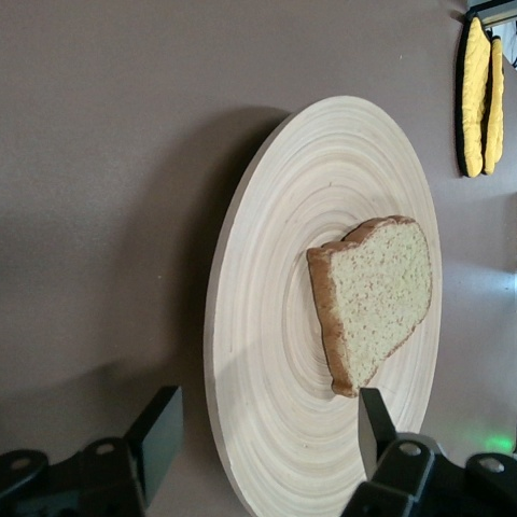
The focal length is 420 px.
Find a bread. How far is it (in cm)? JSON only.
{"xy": [378, 296], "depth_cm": 33.3}
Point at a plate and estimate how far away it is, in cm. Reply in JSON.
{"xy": [271, 357], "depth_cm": 25.7}
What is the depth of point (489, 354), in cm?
82.7
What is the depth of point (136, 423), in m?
0.127
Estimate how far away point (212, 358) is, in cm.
18.4
